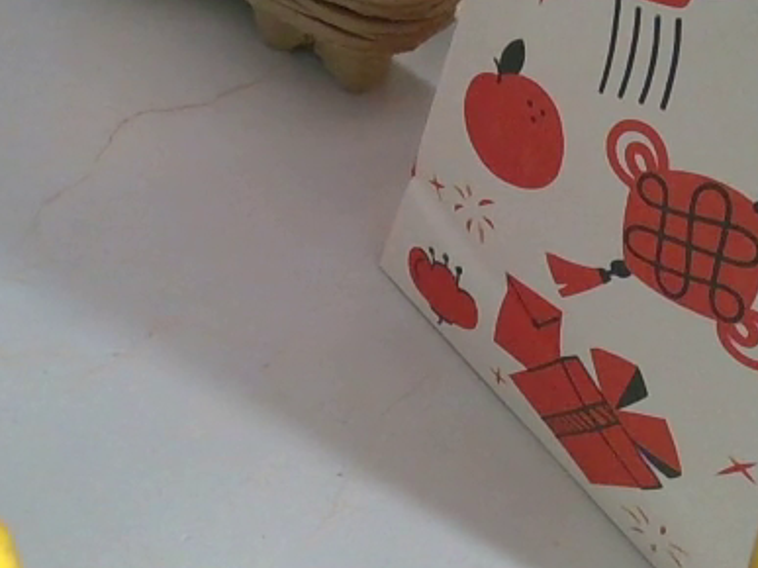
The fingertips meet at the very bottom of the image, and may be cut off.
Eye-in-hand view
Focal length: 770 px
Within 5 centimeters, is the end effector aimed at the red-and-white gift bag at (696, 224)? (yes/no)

No

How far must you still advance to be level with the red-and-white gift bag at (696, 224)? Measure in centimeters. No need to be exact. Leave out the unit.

9

